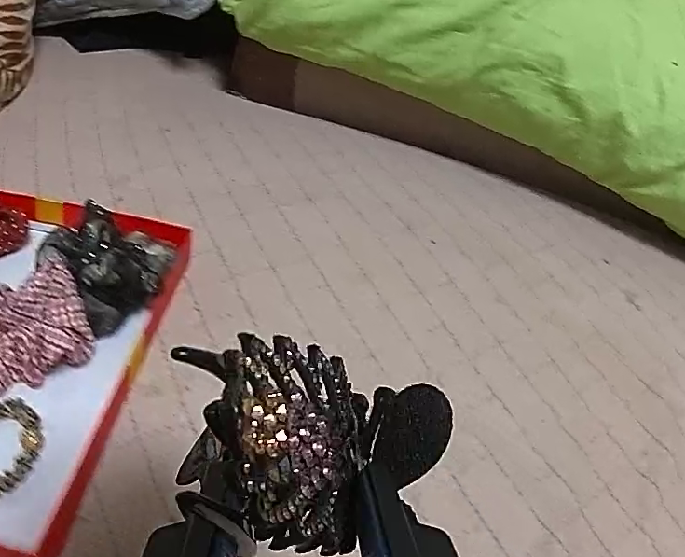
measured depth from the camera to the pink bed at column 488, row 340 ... 16.8 in
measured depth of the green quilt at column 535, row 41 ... 19.8 in
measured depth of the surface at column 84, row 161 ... 20.1 in
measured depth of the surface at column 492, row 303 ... 18.0 in
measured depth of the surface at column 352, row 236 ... 19.2 in
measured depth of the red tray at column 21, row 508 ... 9.7 in
